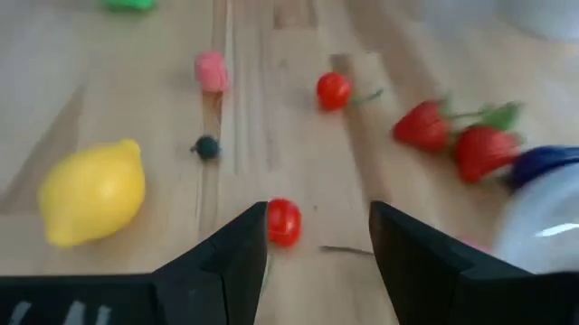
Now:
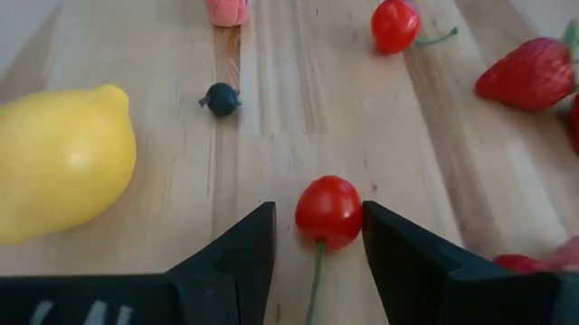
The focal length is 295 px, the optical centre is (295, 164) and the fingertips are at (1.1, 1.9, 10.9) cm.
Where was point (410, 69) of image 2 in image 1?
[347, 120]
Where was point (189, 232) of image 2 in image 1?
[181, 242]
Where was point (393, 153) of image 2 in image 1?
[330, 183]
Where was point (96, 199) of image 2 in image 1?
[118, 219]
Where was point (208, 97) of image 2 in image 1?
[197, 146]
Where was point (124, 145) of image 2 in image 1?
[138, 182]
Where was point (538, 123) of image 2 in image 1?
[435, 160]
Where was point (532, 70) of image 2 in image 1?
[423, 124]
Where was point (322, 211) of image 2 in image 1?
[273, 222]
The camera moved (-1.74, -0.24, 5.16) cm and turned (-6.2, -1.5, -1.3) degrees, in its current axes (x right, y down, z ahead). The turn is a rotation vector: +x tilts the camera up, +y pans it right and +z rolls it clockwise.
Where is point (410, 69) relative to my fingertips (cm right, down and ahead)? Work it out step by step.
In image 1: (347, 120)
Lens distortion: small
Corrected for the turn = (347, 120) rotated by (6.2, 1.5, 1.3) degrees = (358, 88)
Parallax in x = 358 - 410 = -52 px
Pixels from centre = 358 - 295 = 63 px
Depth = (focal length * move right - pixels from centre * move ahead) / parallax = (295 * (-1.74) - 63 * 5.16) / (-52) = (-513.3 - 325.08) / (-52) = -838.38 / (-52) = 16.1 cm
Right of the camera = (x - centre x) * depth / focal length = (410 - 295) * 16.1 / 295 = 6.3 cm
Down from the camera = (y - centre y) * depth / focal length = (69 - 164) * 16.1 / 295 = -5.2 cm
From the fingertips = (right, down, depth) - fingertips = (6.3, -5.2, 16.1) - (1.1, 1.9, 10.9) = (5.2, -7.1, 5.2) cm
Would the fingertips close on that exact spot? no
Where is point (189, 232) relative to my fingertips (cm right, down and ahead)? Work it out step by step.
In image 1: (181, 242)
Lens distortion: small
Corrected for the turn = (181, 242) rotated by (6.2, 1.5, 1.3) degrees = (191, 206)
Parallax in y = 206 - 232 = -26 px
Pixels from centre = 206 - 164 = 42 px
Depth = (focal length * move down - pixels from centre * move ahead) / parallax = (295 * (-0.24) - 42 * 5.16) / (-26) = (-70.8 - 216.72) / (-26) = -287.52 / (-26) = 11.1 cm
Right of the camera = (x - centre x) * depth / focal length = (189 - 295) * 11.1 / 295 = -4.0 cm
Down from the camera = (y - centre y) * depth / focal length = (232 - 164) * 11.1 / 295 = 2.6 cm
From the fingertips = (right, down, depth) - fingertips = (-4.0, 2.6, 11.1) - (1.1, 1.9, 10.9) = (-5.1, 0.7, 0.2) cm
Would the fingertips close on that exact spot? no
